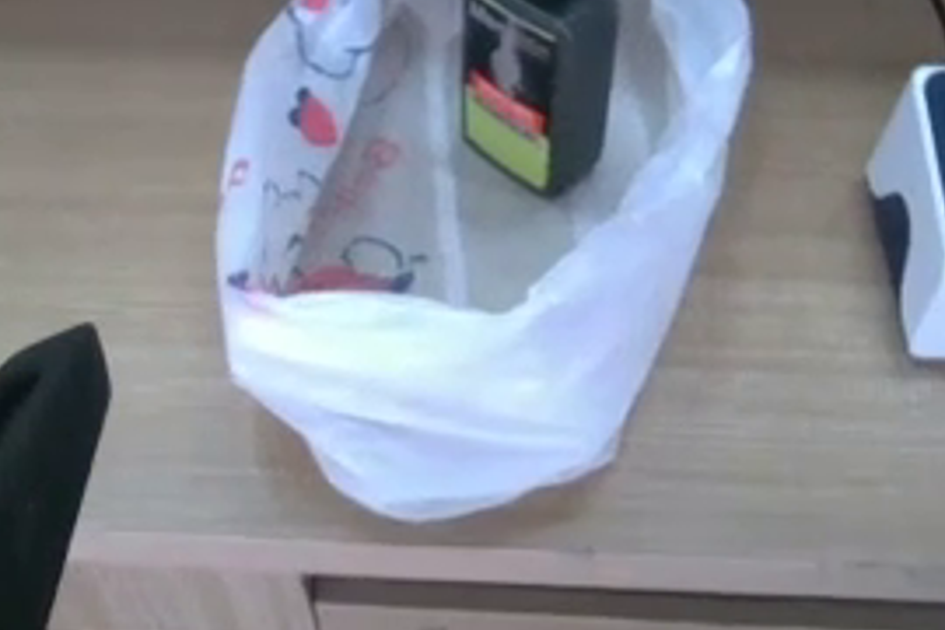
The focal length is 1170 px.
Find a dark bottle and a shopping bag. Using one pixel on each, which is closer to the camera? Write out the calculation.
Dark bottle: at (540, 54), depth ≈ 47.4 cm
Shopping bag: at (369, 173), depth ≈ 54.4 cm
Depths: 47.4 < 54.4
Answer: dark bottle
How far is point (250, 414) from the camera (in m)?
0.47
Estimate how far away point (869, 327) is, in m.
0.50
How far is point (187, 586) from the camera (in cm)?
51.9
